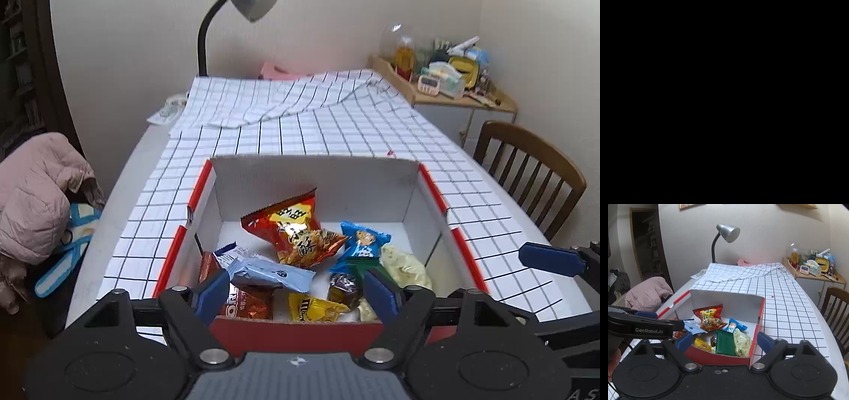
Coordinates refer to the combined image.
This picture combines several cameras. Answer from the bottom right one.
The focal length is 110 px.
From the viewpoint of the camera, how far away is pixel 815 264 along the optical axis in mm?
694

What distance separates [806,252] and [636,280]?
255.0 cm

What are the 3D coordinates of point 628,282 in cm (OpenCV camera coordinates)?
(-168.0, -35.4, 135.9)

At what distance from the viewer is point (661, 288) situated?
1016 mm

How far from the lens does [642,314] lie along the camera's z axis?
6.64 inches

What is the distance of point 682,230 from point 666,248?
29.7cm

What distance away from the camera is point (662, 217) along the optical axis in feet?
2.856

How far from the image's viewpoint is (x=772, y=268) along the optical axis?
79.6cm

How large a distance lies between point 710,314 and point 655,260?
3.294m

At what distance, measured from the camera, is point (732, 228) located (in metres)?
0.673

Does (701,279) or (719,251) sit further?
(719,251)

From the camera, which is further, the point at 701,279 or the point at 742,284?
the point at 701,279

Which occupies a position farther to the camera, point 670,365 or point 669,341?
point 669,341

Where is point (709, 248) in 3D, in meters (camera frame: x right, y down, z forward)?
(-0.181, -0.526, 1.030)

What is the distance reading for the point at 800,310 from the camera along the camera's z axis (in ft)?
1.400

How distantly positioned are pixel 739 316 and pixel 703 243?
917 millimetres

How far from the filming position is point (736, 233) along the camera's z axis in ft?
2.385
